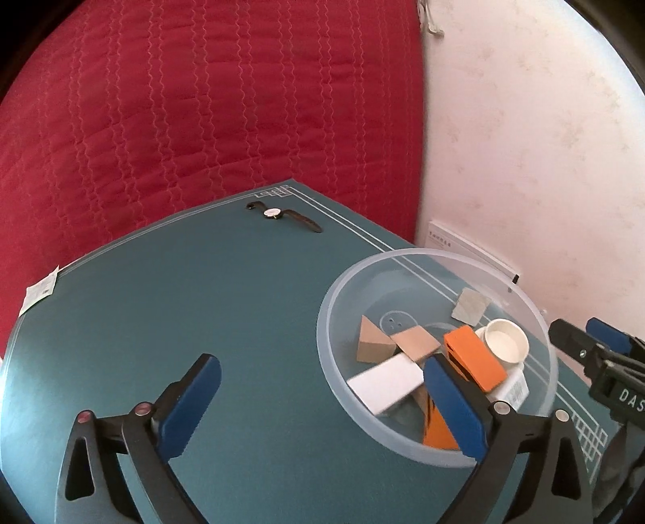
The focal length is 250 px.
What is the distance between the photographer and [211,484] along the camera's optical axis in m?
0.117

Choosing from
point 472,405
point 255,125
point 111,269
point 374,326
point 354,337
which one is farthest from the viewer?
point 255,125

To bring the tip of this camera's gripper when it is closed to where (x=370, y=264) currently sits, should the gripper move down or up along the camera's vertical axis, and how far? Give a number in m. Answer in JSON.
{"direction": "up", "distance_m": 0.054}

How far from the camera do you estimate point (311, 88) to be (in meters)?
0.467

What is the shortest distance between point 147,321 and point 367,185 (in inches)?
26.52

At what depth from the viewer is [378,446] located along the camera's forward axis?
0.143m

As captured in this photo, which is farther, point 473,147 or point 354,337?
point 473,147

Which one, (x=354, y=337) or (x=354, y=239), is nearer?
(x=354, y=337)

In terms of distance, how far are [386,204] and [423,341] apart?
689mm

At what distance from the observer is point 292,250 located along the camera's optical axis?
333 mm

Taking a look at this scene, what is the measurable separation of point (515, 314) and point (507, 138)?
0.607 meters

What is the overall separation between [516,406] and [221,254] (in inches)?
14.99

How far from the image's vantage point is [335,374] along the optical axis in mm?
155

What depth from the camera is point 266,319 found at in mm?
239

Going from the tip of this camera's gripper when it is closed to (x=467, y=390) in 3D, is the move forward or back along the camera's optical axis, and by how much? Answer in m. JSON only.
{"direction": "back", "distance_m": 0.055}

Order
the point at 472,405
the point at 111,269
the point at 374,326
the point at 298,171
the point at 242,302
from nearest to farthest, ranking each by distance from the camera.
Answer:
1. the point at 472,405
2. the point at 374,326
3. the point at 242,302
4. the point at 111,269
5. the point at 298,171

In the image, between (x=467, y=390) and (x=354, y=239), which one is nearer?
(x=467, y=390)

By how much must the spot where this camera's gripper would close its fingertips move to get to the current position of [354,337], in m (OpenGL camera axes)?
(0.027, -0.013, -0.083)

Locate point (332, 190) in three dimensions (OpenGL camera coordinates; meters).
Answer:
(0.024, 0.258, -0.655)

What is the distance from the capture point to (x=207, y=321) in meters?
0.237

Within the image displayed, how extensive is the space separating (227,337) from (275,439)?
0.108 m

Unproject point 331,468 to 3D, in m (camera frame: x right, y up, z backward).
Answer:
(0.005, -0.123, -0.132)

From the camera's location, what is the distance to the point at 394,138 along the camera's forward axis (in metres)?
0.658

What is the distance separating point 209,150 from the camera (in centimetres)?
44.8

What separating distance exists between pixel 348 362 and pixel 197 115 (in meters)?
0.546

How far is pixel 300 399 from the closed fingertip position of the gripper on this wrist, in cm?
7.1

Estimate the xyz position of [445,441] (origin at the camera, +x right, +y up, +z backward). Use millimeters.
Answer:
(74, -96, -116)
